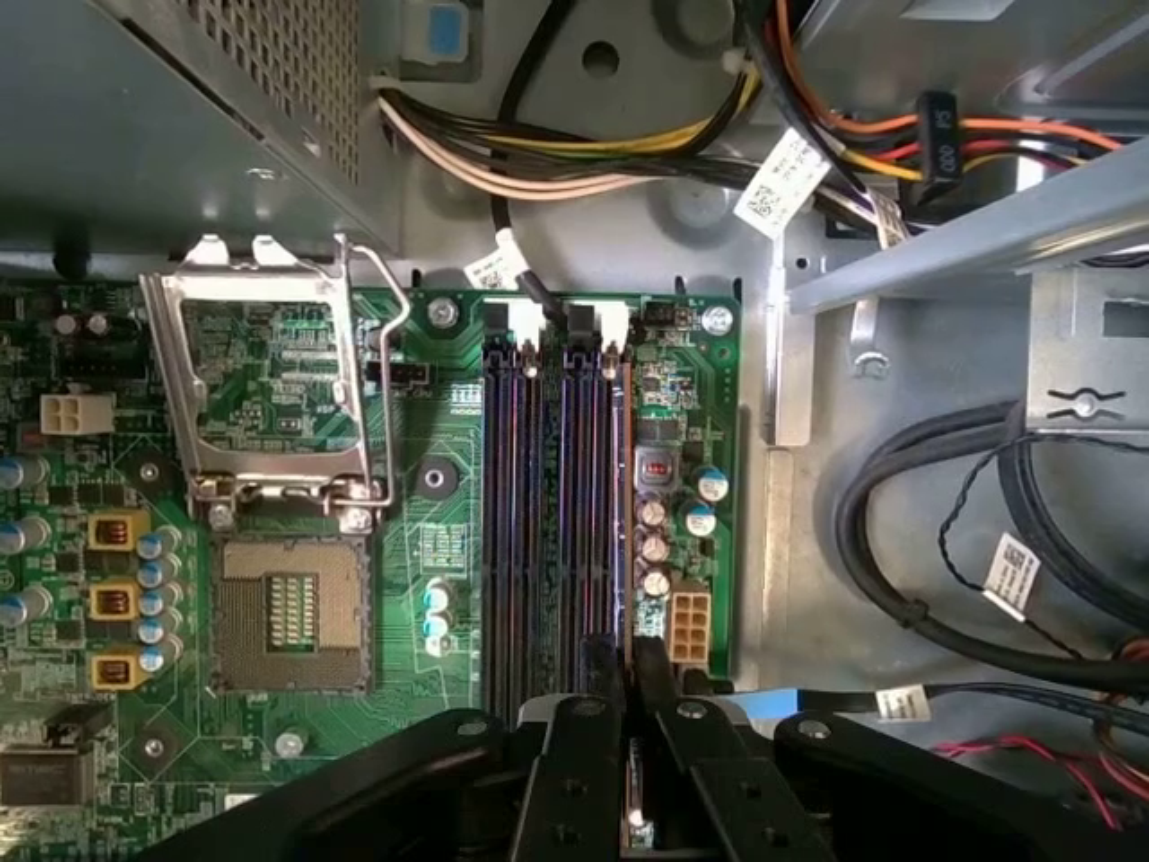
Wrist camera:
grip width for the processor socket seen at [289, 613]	4.1 cm
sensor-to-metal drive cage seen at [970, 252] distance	10.8 cm
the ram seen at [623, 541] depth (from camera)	18.1 cm
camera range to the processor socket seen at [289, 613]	18.9 cm
